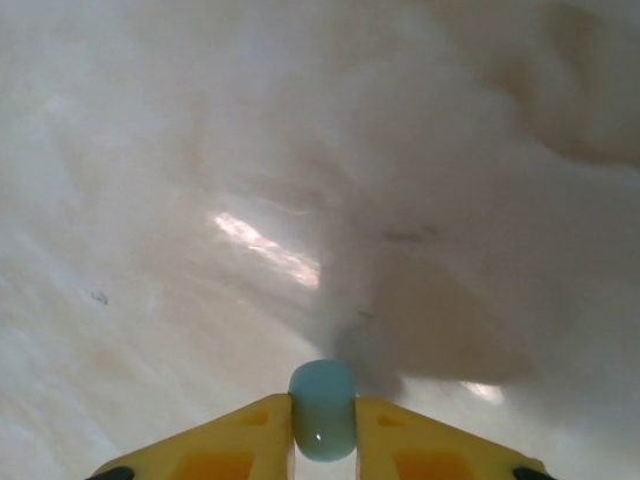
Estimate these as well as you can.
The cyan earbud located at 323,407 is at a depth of 0.088 metres.
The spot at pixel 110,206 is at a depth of 0.111 metres.
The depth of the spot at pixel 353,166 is 0.089 metres.
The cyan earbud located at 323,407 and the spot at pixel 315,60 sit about 0.065 metres from each other.
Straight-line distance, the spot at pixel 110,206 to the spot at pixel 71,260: 0.023 metres.
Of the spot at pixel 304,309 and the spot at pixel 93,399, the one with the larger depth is the spot at pixel 93,399.
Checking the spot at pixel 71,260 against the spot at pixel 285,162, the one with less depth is the spot at pixel 285,162.
